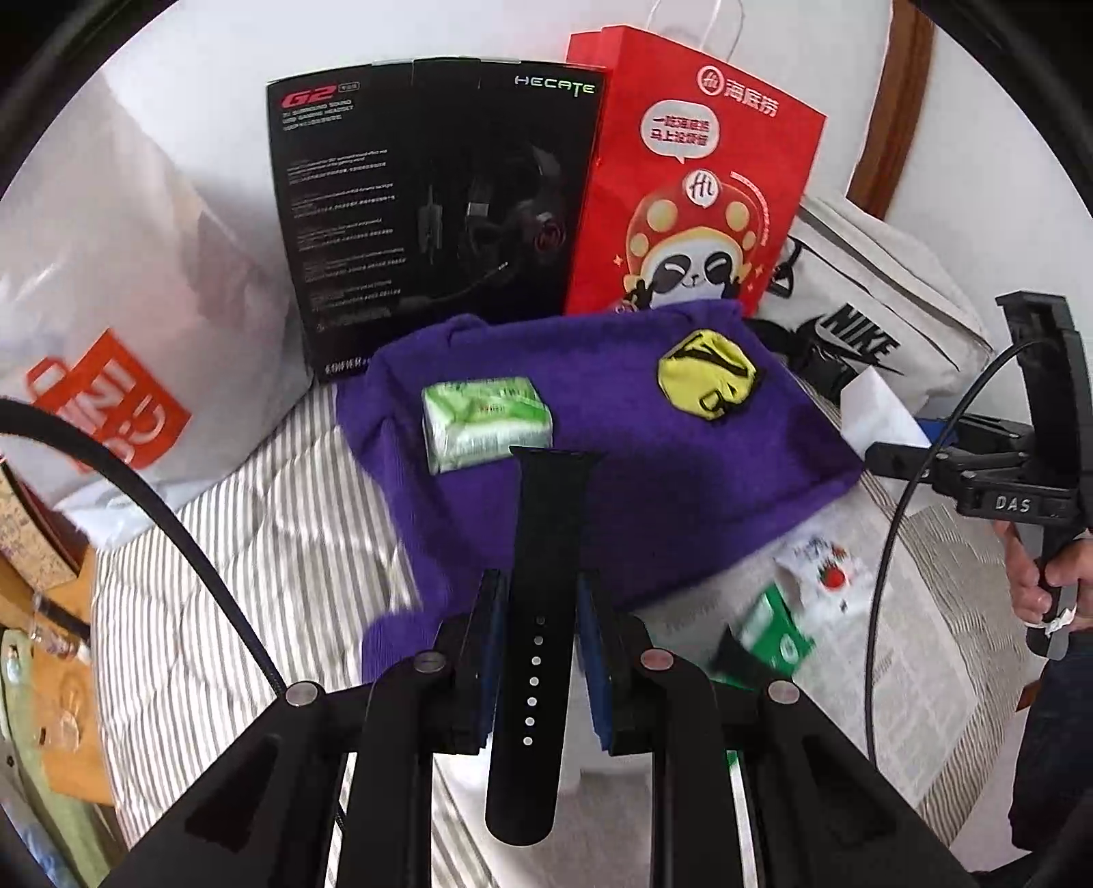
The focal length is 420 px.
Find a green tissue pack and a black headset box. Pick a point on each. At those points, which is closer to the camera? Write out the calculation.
Green tissue pack: pixel (486, 424), depth ≈ 25.4 cm
Black headset box: pixel (431, 199), depth ≈ 21.8 cm
Depths: 21.8 < 25.4
Answer: black headset box
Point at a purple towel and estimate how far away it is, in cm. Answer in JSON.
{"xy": [615, 492], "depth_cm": 26.3}
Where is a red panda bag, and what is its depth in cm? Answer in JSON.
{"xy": [690, 178], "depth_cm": 25.8}
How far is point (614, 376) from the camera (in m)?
0.33
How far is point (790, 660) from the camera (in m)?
0.20
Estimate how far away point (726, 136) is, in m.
0.23
